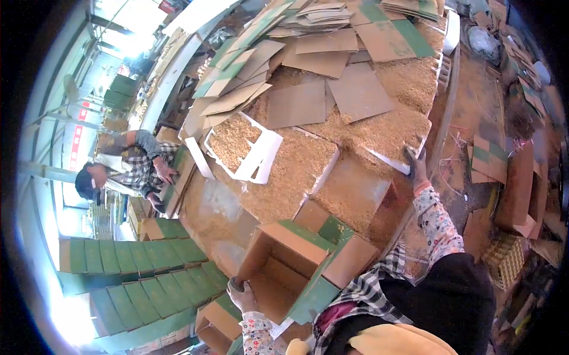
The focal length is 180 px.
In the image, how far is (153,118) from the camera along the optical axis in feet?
5.490

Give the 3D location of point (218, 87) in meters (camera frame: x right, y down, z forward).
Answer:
(-0.322, -0.376, 0.618)

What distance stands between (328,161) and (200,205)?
0.730 metres

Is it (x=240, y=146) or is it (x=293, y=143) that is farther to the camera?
(x=293, y=143)

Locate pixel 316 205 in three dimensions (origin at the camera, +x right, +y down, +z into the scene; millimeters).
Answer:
(58, 80, 573)

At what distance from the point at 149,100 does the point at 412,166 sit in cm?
266.9

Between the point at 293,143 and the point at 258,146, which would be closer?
the point at 258,146

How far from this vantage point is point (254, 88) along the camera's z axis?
57.6 cm

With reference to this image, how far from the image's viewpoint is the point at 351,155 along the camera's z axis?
2.032 feet

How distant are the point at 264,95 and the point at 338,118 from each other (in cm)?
34.1

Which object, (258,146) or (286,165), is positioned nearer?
(258,146)

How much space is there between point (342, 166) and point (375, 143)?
0.533 ft

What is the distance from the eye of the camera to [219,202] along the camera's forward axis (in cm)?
84.5

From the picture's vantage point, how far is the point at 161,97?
5.264 feet

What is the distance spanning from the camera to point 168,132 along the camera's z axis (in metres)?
2.078

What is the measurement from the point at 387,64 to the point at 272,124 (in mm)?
506

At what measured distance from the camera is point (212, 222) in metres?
0.857

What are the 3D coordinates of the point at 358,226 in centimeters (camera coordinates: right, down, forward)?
(20.2, 15.3, 57.2)

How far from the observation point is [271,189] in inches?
25.39

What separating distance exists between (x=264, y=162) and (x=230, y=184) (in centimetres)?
24.3

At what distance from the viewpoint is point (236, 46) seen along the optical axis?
0.748 metres
